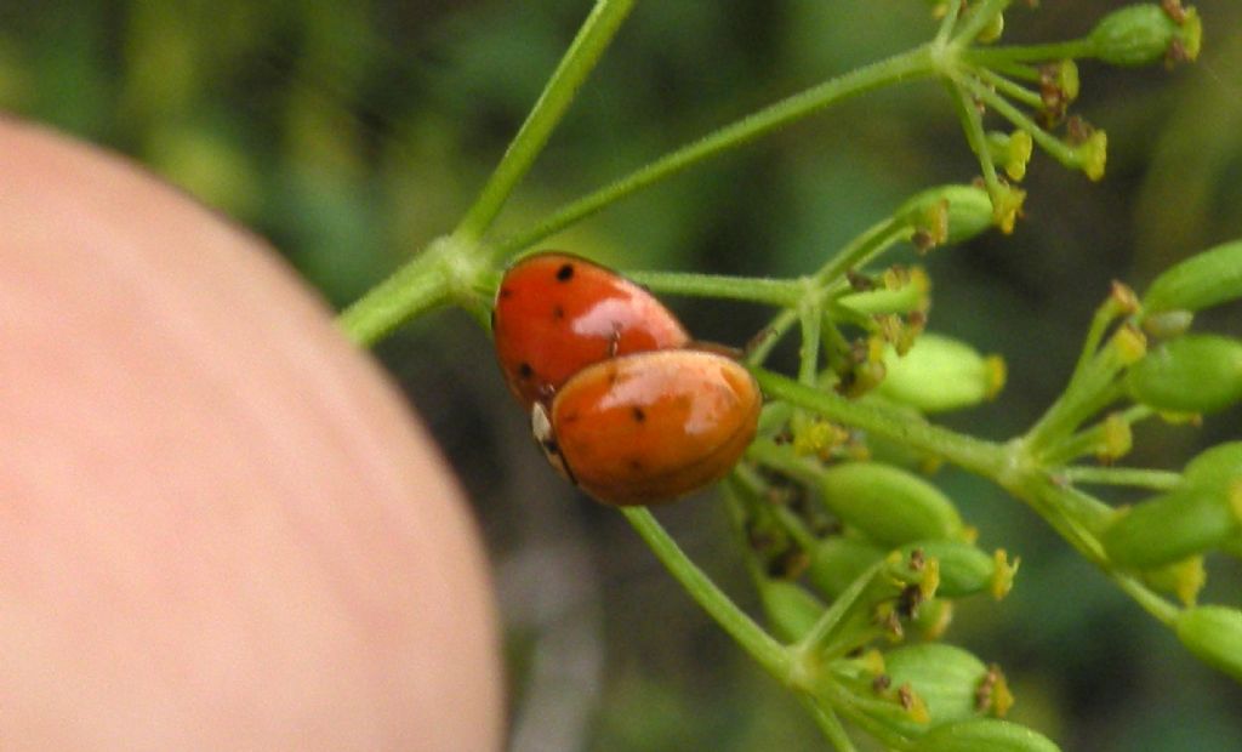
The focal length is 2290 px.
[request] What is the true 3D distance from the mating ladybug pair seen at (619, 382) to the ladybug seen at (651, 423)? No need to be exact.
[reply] 2 mm.
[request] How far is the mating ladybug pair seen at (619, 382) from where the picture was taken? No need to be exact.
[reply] 72 mm.
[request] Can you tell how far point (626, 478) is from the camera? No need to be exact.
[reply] 69 mm.
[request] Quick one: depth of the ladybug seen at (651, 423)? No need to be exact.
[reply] 71 mm.
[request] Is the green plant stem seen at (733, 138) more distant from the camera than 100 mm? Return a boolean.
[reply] False
